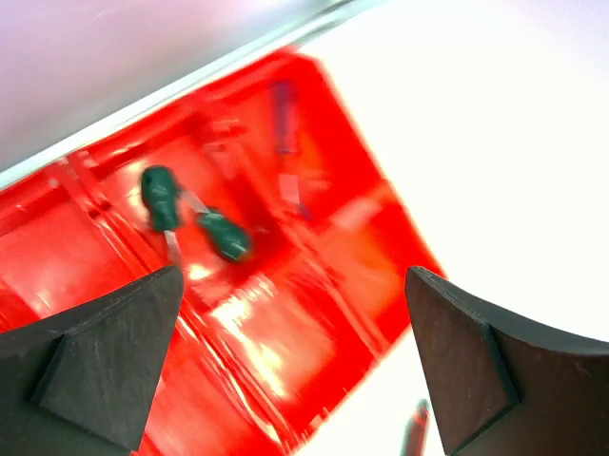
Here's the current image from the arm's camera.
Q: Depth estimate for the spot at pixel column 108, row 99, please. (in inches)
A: 13.3 in.
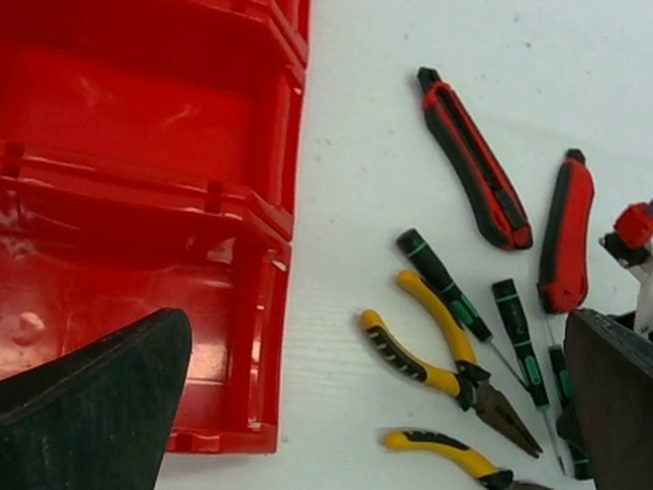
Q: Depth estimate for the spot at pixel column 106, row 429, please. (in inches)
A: 4.5 in.
